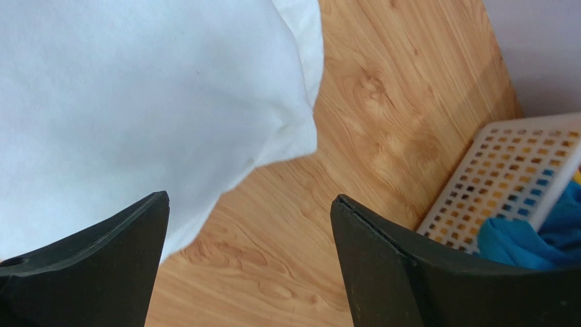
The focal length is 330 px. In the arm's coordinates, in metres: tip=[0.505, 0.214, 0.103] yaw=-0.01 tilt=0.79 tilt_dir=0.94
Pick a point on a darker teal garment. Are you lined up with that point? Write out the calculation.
Darker teal garment: pixel (511, 245)
Spot straight below the gripper: (187, 160)
Error right in the image ≈ 0.200 m
Error up in the image ≈ -0.066 m
Image right, in the arm's axes = (cos(yaw), sin(yaw)) = (cos(-0.01), sin(-0.01)) = (1.000, -0.010)
Image up, in the arm's axes = (-sin(yaw), cos(yaw)) = (0.010, 1.000)
Move = error right * image right + error up * image up = 0.200 * (1.000, -0.010) + (-0.066) * (0.010, 1.000) = (0.199, -0.068) m
New position = tip + move = (0.505, 0.214) + (0.199, -0.068) = (0.704, 0.146) m
Distance to move = sqrt(0.199^2 + (-0.068)^2) = 0.210 m
Lined up (within 0.02 m)? 0.210 >= 0.02, so no
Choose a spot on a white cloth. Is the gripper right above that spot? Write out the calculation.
White cloth: pixel (121, 89)
Spot straight below the gripper: (187, 160)
Error right in the image ≈ -0.037 m
Error up in the image ≈ 0.047 m
Image right, in the arm's axes = (cos(yaw), sin(yaw)) = (cos(-0.01), sin(-0.01)) = (1.000, -0.010)
Image up, in the arm's axes = (-sin(yaw), cos(yaw)) = (0.010, 1.000)
Move = error right * image right + error up * image up = -0.037 * (1.000, -0.010) + 0.047 * (0.010, 1.000) = (-0.037, 0.047) m
New position = tip + move = (0.505, 0.214) + (-0.037, 0.047) = (0.468, 0.261) m
Distance to move = sqrt((-0.037)^2 + 0.047^2) = 0.060 m
Lined up (within 0.02 m)? 0.060 >= 0.02, so no
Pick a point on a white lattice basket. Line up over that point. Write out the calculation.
White lattice basket: pixel (521, 162)
Spot straight below the gripper: (187, 160)
Error right in the image ≈ 0.301 m
Error up in the image ≈ -0.028 m
Image right, in the arm's axes = (cos(yaw), sin(yaw)) = (cos(-0.01), sin(-0.01)) = (1.000, -0.010)
Image up, in the arm's axes = (-sin(yaw), cos(yaw)) = (0.010, 1.000)
Move = error right * image right + error up * image up = 0.301 * (1.000, -0.010) + (-0.028) * (0.010, 1.000) = (0.301, -0.031) m
New position = tip + move = (0.505, 0.214) + (0.301, -0.031) = (0.806, 0.183) m
Distance to move = sqrt(0.301^2 + (-0.031)^2) = 0.303 m
Lined up before moving (within 0.02 m)? 0.303 >= 0.02, so no
